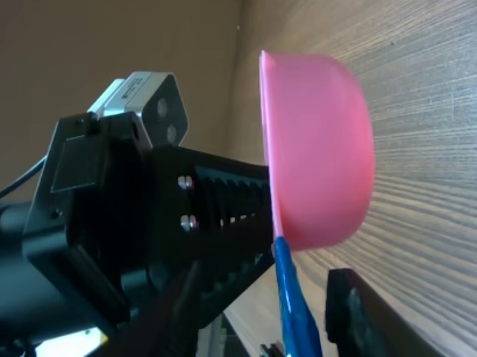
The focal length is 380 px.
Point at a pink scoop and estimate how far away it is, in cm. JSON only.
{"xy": [318, 143], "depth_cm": 10.6}
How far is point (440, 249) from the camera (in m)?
0.257
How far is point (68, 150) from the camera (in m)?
0.130
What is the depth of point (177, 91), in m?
0.219
